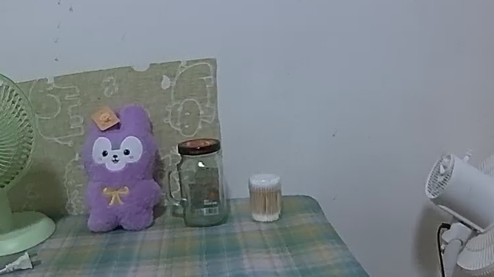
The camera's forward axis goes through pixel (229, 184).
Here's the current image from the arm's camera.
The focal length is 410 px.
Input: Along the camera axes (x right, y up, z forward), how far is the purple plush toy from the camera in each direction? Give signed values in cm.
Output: -17.9, 4.5, 68.7
